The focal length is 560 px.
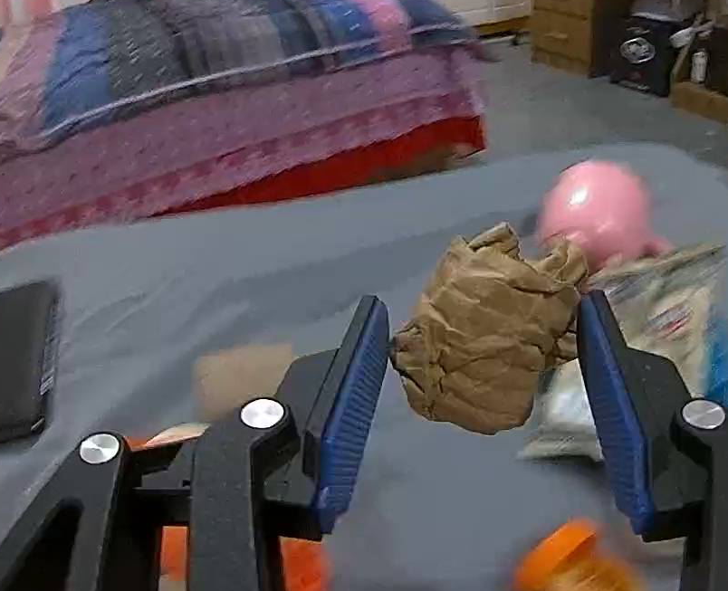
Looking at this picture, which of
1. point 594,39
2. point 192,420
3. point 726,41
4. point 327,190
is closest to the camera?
point 192,420

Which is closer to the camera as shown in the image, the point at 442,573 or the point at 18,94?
the point at 442,573

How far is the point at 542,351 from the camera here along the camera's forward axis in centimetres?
11.8

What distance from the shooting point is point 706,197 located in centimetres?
42.7

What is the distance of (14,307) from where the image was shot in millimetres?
398

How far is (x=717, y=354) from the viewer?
0.258 meters

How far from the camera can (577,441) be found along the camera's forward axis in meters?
0.263

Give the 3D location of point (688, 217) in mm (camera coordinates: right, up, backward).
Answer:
(270, 57, -410)

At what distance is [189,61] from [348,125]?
387 mm

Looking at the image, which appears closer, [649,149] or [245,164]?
[649,149]

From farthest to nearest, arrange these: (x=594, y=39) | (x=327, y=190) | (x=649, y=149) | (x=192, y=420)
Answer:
1. (x=594, y=39)
2. (x=327, y=190)
3. (x=649, y=149)
4. (x=192, y=420)

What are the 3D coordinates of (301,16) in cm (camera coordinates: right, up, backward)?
(-15.9, 60.7, -113.6)

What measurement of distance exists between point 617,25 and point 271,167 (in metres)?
1.712

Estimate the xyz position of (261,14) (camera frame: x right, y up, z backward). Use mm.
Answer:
(-255, 613, -1136)

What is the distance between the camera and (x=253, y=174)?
1.187 metres

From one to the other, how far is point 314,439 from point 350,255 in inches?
13.18

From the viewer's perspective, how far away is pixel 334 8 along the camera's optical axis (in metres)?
1.167

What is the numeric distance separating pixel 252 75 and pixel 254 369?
92.1cm

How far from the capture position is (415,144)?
1324 millimetres

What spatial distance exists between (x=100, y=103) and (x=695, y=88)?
6.456 ft

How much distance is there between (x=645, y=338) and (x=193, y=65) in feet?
3.432

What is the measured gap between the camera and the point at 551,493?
10.16 inches

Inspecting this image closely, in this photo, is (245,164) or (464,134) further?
(464,134)
